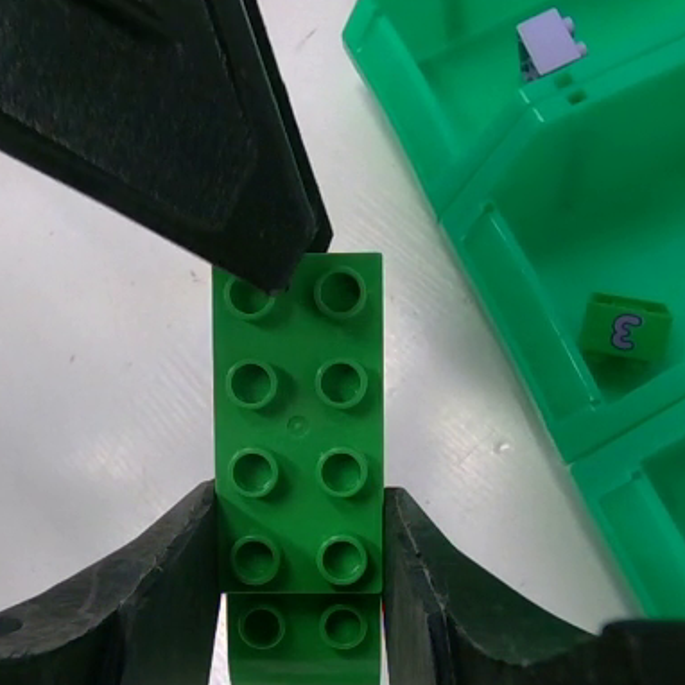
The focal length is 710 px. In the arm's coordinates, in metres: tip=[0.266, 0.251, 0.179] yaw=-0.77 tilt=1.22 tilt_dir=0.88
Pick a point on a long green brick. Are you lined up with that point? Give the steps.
Long green brick: at (300, 400)
Spot straight below the gripper: (302, 501)
Gap right in the picture ≈ 0.009 m
Gap up in the picture ≈ 0.010 m
Picture right, in the arm's axes = (cos(yaw), sin(yaw)) = (cos(-0.77), sin(-0.77)) = (0.718, -0.696)
Picture up, in the arm's axes = (-sin(yaw), cos(yaw)) = (0.696, 0.718)
Move = gap right × picture right + gap up × picture up = 0.009 × (0.718, -0.696) + 0.010 × (0.696, 0.718) = (0.013, 0.001) m
New position = tip + move = (0.266, 0.251) + (0.013, 0.001) = (0.279, 0.252) m
Length of the move = √(0.013² + 0.001²) = 0.013 m
Lined up (within 0.02 m)? 0.013 < 0.02, so yes
